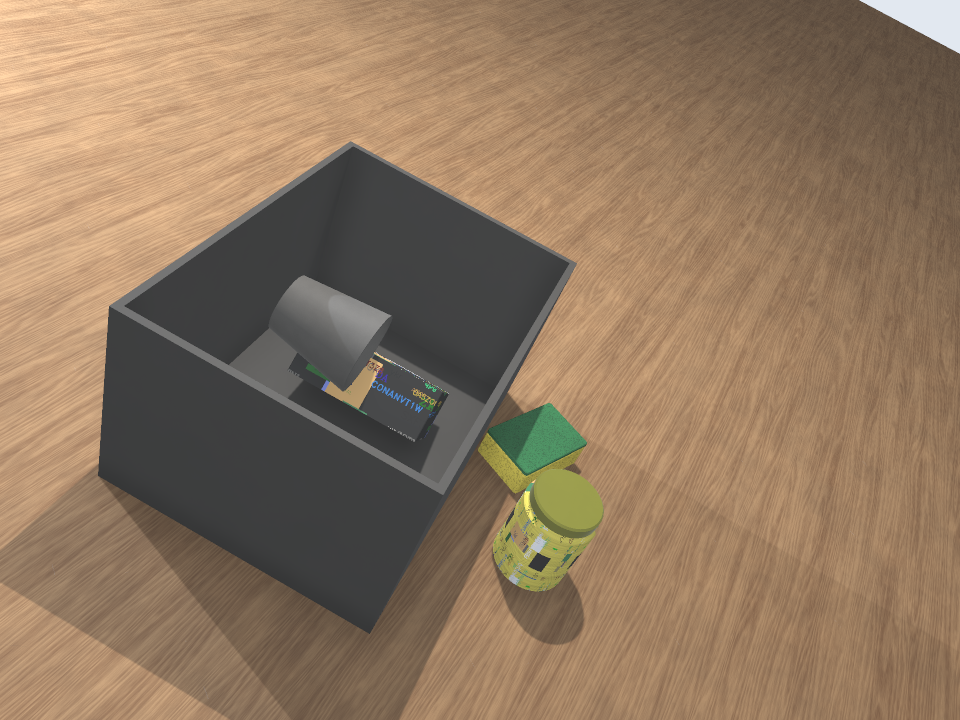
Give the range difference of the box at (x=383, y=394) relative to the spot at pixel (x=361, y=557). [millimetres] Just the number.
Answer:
166
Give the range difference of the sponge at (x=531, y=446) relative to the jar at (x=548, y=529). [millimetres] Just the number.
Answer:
158
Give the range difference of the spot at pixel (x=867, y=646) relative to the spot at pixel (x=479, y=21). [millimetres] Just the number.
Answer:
-1059
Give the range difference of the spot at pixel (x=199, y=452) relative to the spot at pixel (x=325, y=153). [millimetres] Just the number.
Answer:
-631
